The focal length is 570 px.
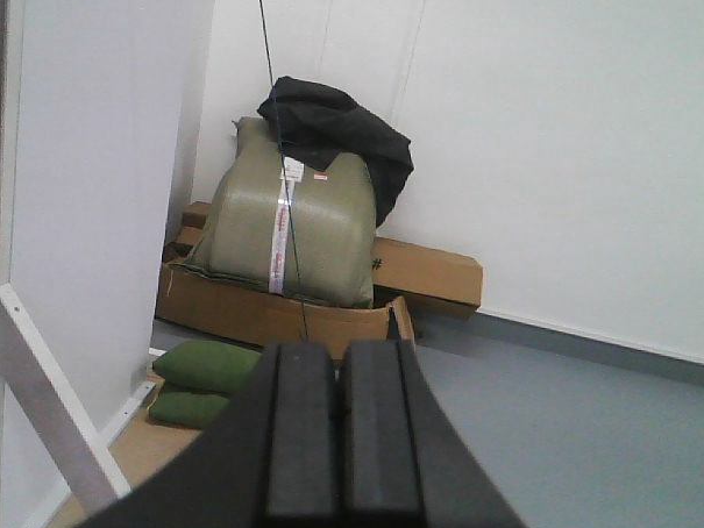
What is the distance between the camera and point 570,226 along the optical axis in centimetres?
237.4

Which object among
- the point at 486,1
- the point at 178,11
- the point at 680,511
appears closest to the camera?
the point at 178,11

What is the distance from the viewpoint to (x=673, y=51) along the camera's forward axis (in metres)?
2.14

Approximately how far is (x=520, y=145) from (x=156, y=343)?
61.32 inches

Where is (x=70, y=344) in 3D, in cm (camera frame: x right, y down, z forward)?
(-55.8, 16.0, 114.7)

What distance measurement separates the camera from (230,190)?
1.90m

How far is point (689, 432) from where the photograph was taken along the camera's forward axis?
2141mm

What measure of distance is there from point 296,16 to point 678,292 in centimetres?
190.5

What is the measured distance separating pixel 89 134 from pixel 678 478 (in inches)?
75.22

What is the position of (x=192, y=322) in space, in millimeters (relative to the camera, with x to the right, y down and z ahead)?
(-561, 206, 2033)

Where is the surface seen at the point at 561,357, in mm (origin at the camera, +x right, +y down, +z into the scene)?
(893, 398, 2526)

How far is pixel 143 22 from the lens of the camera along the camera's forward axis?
3.654 ft

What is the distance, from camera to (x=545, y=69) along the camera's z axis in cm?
219.3

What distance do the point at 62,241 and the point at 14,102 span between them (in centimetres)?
29.4

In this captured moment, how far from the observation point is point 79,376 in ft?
4.03

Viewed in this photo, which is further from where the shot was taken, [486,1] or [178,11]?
[486,1]

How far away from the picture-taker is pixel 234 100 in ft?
7.67

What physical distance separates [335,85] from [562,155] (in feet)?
3.08

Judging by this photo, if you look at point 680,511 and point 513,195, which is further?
point 513,195

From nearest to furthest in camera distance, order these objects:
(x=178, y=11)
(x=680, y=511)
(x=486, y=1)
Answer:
1. (x=178, y=11)
2. (x=680, y=511)
3. (x=486, y=1)

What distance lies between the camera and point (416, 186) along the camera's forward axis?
2379 millimetres

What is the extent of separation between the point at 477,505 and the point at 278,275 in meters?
1.81

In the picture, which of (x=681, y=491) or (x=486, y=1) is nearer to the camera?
(x=681, y=491)
